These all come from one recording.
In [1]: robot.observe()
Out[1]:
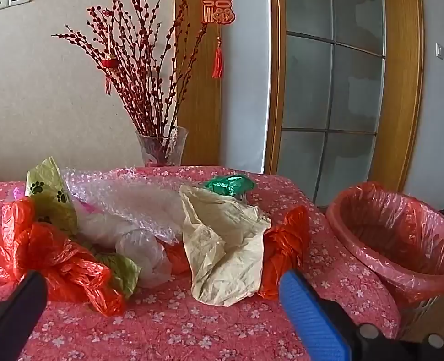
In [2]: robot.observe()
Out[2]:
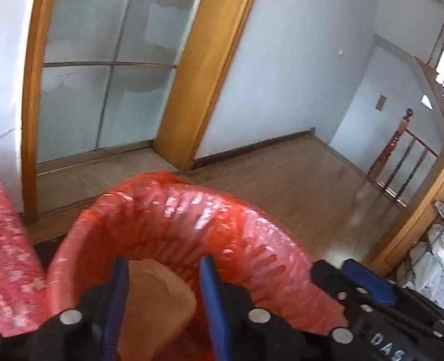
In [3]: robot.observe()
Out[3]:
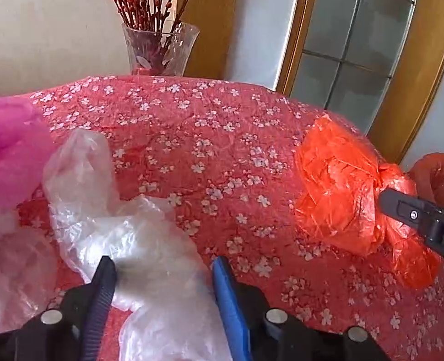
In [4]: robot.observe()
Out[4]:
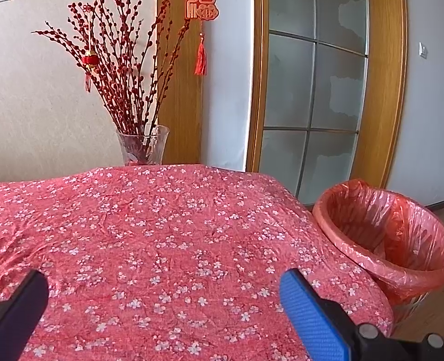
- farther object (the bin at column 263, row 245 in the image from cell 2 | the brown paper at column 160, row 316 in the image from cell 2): the bin
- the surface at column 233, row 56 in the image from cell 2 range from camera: 1.38 meters
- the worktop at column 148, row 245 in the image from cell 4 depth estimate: 0.33 meters
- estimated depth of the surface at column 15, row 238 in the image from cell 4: 0.29 meters
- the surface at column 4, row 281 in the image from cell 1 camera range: 0.22 meters
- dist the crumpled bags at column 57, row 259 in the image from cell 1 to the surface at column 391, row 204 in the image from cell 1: 0.59 meters
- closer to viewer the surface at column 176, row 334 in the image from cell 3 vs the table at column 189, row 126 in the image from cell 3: the surface at column 176, row 334 in the image from cell 3
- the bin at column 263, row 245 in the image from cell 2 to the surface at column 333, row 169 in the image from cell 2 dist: 3.11 meters
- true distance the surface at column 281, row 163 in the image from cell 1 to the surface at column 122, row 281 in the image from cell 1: 1.40 meters
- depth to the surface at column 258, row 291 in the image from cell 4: 0.28 meters
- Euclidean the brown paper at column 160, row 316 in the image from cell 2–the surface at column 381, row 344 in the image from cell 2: 0.24 meters
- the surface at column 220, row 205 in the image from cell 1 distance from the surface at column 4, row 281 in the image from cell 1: 0.28 meters
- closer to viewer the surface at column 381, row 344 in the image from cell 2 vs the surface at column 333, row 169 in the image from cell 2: the surface at column 381, row 344 in the image from cell 2
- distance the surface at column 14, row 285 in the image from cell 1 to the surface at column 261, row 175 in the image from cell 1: 0.47 meters
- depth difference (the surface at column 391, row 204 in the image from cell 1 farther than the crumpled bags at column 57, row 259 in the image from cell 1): 0.28 meters
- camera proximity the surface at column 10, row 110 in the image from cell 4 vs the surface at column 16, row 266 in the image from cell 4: the surface at column 16, row 266 in the image from cell 4
